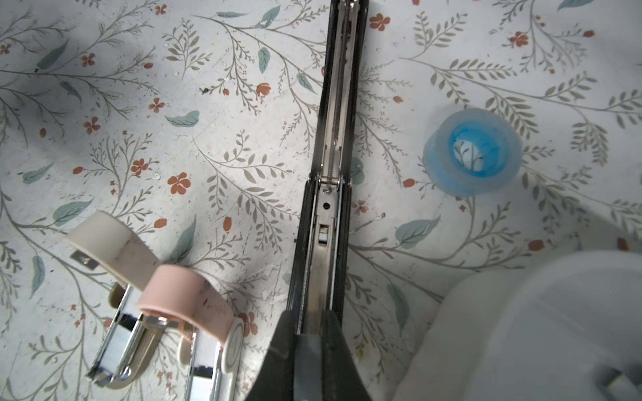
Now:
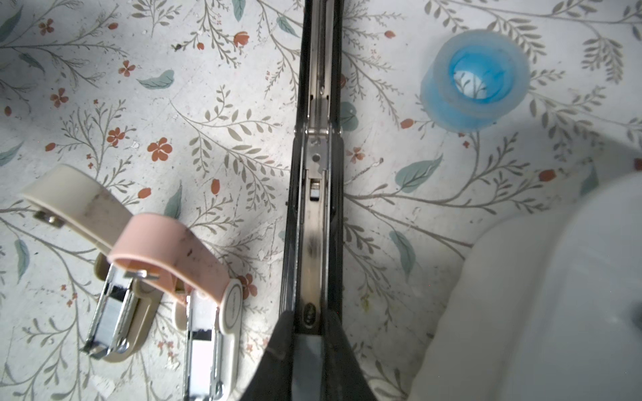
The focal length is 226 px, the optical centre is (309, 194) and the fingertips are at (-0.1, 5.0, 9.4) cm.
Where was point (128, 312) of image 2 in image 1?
[134, 341]
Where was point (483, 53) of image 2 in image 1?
[481, 129]
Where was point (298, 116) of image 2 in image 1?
[312, 164]
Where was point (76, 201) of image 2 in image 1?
[109, 247]
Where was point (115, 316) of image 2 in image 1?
[122, 344]
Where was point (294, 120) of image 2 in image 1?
[307, 168]
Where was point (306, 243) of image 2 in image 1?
[312, 284]
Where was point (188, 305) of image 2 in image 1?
[193, 341]
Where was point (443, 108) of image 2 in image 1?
[442, 173]
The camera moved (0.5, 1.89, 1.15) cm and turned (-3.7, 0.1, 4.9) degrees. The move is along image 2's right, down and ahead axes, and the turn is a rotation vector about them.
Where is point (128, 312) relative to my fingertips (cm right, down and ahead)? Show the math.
Same point in image 1: (134, 341)
Lens distortion: small
Corrected for the turn = (134, 341) rotated by (3.7, -0.1, -4.9) degrees = (153, 335)
Shift in x = 153 - 128 = 25 px
Pixels from centre = 153 - 309 = -156 px
Depth = (focal length · move right - pixels from centre · move ahead) / shift = (226 · 0.5 - (-156) · 1.15) / 25 = (113 - (-179.4)) / 25 = 292.4 / 25 = 11.7 cm
Right of the camera ≈ -9.4 cm
Down from the camera ≈ 5.7 cm
From the fingertips = (right, down, depth) - fingertips = (-9.4, 5.7, 11.7) - (-0.1, 5.0, 9.4) = (-9.3, 0.7, 2.3) cm
Between the fingers? no
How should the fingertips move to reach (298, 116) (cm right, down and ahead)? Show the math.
Same point in image 1: (312, 164)
Lens distortion: small, but non-square pixels can throw off triangulation
Depth ≈ 12.2 cm
Right of the camera ≈ -0.6 cm
Down from the camera ≈ -4.0 cm
From the fingertips = (right, down, depth) - fingertips = (-0.6, -4.0, 12.2) - (-0.1, 5.0, 9.4) = (-0.5, -9.0, 2.8) cm
Between the fingers? no
